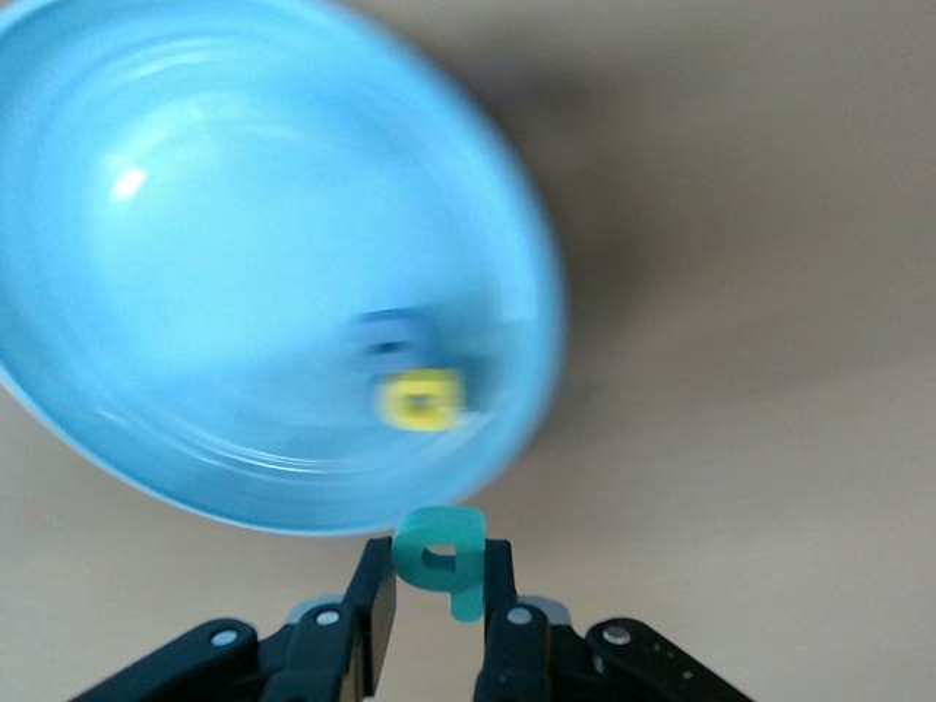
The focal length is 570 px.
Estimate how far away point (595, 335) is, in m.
0.21
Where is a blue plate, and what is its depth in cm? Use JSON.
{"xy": [221, 220], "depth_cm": 18.6}
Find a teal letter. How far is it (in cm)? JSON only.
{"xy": [440, 556], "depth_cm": 15.3}
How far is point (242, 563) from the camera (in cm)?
28.9
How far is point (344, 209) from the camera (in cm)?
18.2
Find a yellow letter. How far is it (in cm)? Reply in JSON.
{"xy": [421, 399], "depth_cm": 20.7}
